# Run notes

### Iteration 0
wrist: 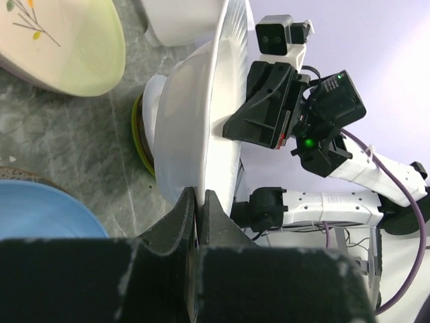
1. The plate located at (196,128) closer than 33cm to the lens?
Yep
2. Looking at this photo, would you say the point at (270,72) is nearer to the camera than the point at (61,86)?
Nope
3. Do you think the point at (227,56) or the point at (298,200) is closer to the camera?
The point at (227,56)
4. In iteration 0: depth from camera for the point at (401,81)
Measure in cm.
68.0cm
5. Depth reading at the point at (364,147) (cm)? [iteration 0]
45.1cm

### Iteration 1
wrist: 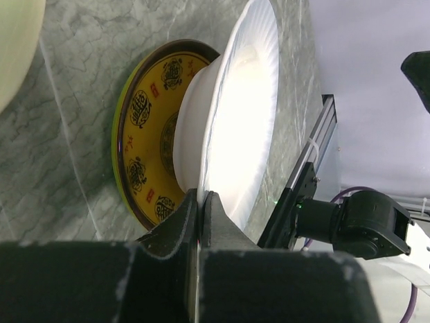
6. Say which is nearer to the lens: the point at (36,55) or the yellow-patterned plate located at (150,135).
The point at (36,55)

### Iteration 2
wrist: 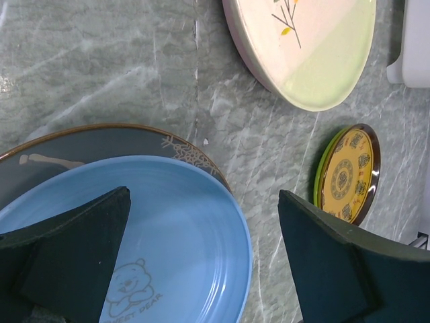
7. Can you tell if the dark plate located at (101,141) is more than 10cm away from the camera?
Yep
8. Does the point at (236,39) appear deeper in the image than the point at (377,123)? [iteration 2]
Nope

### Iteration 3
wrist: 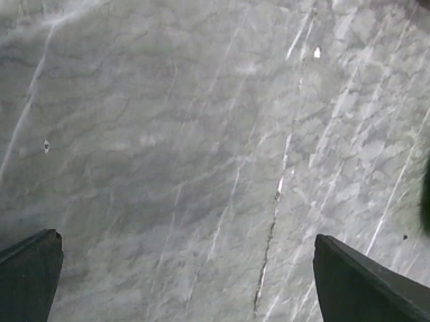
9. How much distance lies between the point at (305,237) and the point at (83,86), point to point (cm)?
16.3cm

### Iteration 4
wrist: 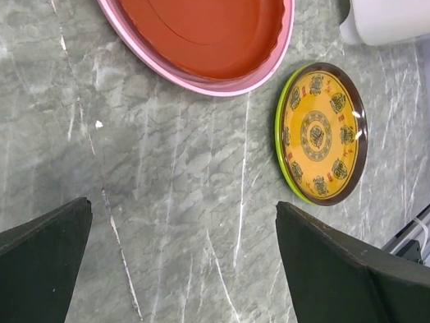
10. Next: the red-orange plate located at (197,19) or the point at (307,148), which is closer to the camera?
The red-orange plate located at (197,19)
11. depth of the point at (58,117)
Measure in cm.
20.1cm
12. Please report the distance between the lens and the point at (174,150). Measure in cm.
25.6cm
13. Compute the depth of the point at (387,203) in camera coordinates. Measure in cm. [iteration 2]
47.5cm
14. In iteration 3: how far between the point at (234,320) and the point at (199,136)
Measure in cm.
10.8cm
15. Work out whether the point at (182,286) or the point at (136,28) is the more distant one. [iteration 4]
The point at (182,286)
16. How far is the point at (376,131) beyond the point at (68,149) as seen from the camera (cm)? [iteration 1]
44.5cm
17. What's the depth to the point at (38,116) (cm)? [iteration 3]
14.2cm
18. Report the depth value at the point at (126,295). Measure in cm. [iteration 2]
18.9cm
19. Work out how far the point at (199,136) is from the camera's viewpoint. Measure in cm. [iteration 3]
18.8cm
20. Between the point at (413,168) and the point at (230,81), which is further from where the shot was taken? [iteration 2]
The point at (413,168)
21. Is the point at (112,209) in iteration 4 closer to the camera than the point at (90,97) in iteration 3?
Nope
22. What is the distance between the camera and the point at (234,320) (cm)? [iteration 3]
23.3cm
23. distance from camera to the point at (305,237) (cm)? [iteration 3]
25.9cm
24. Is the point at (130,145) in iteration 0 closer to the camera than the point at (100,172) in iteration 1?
Nope
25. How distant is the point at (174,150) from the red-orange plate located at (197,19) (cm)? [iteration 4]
10.9cm
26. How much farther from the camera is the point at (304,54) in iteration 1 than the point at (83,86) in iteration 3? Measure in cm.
28.9cm
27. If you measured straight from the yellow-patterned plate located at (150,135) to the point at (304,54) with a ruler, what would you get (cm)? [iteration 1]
35.1cm
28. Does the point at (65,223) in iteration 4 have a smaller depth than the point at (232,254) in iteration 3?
Yep
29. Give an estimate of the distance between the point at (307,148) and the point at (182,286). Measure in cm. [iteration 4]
19.2cm
